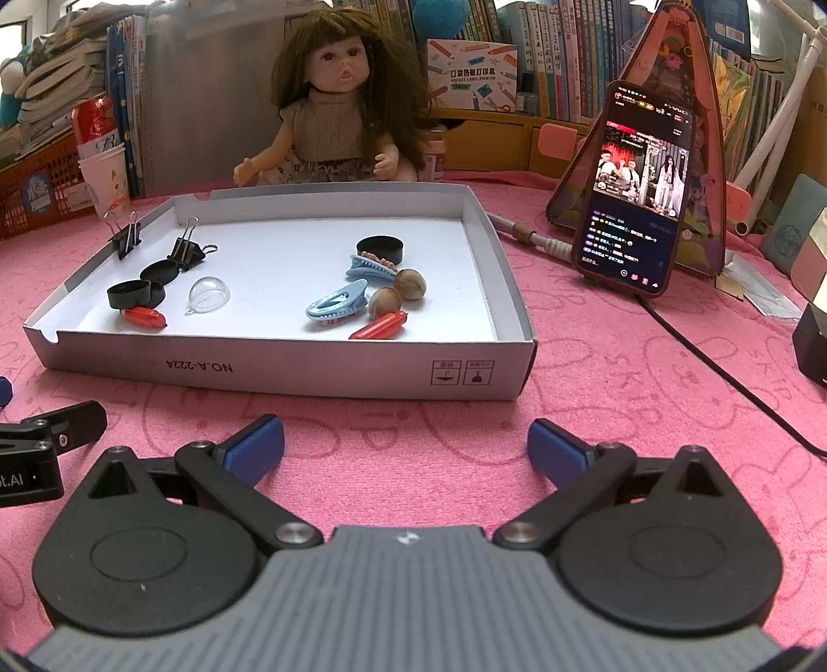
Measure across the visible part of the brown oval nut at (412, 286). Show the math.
Real span ≈ 2.0 cm
Edges: (398, 272), (422, 296)
Span in pixels = √((422 − 398)² + (296 − 272)²) = 34 px
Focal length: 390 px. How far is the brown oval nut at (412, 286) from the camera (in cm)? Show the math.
Depth = focal length × real span ÷ span in pixels = 390 × 2.0 ÷ 34 = 22.9 cm
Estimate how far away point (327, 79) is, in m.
0.331
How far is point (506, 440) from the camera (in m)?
0.157
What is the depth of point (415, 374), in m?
0.161
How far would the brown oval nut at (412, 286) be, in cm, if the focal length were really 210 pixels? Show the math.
Depth = focal length × real span ÷ span in pixels = 210 × 2.0 ÷ 34 = 12.4 cm
